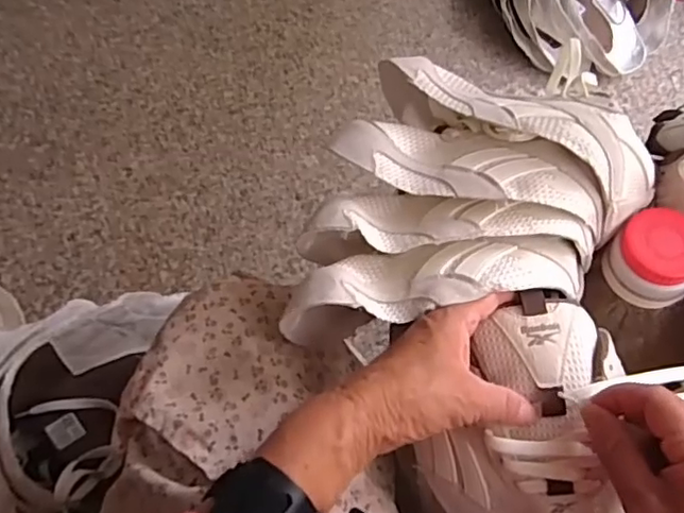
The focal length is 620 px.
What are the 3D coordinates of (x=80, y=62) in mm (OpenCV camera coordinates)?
(-450, -343, 1105)

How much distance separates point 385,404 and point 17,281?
0.740 metres

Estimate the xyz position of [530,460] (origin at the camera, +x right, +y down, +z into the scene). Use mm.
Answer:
(116, 122, 377)

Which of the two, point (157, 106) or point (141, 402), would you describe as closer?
point (141, 402)

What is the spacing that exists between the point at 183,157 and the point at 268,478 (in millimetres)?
767

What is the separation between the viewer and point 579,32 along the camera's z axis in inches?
37.15

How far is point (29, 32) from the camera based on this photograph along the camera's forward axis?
1.141 meters

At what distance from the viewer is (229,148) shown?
100.1cm

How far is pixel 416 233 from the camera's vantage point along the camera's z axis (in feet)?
1.348

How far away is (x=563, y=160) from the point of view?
40.9 cm

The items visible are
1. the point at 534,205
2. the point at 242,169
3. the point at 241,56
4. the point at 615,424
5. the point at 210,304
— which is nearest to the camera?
the point at 615,424

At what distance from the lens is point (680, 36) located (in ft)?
3.440

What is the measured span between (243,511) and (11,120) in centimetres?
95.4

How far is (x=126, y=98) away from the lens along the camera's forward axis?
106.6cm

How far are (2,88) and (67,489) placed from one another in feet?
2.591

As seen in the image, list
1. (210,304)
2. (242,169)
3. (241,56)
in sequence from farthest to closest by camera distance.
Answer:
(241,56) > (242,169) > (210,304)

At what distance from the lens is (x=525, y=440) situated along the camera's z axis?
37.7 cm

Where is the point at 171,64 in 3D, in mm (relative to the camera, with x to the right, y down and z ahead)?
(-294, -340, 1091)

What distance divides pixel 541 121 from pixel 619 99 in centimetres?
69.9

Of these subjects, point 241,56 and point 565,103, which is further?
point 241,56

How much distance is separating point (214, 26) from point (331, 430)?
97.9 centimetres

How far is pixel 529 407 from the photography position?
0.376m

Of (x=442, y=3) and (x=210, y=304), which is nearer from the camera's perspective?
(x=210, y=304)
